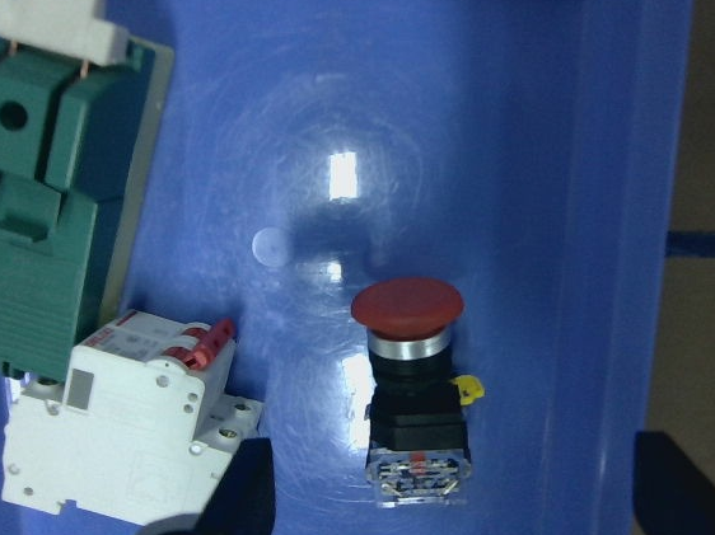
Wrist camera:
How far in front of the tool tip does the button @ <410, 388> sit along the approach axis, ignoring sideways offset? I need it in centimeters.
4.1 centimeters
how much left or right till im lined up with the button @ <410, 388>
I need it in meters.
0.010 meters left
